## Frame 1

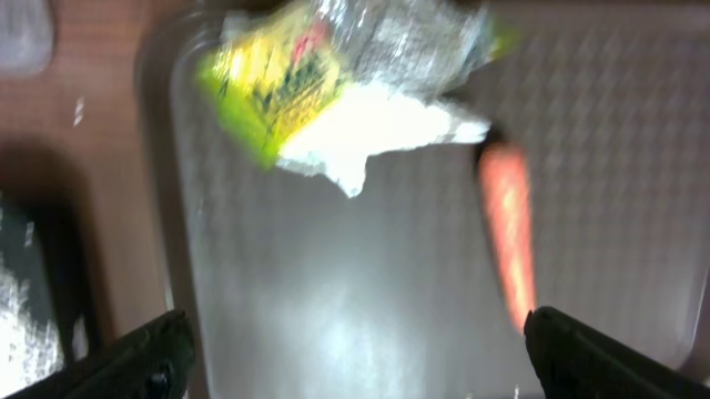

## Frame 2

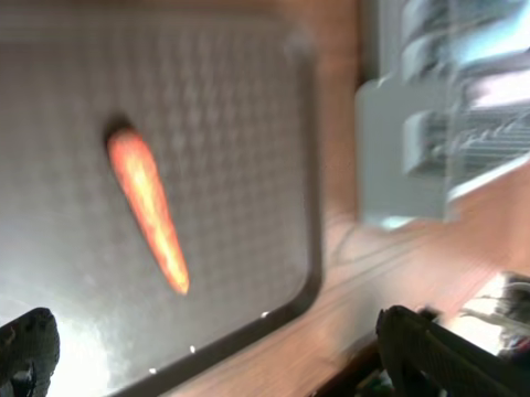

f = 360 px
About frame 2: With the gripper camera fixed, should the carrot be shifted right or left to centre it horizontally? right
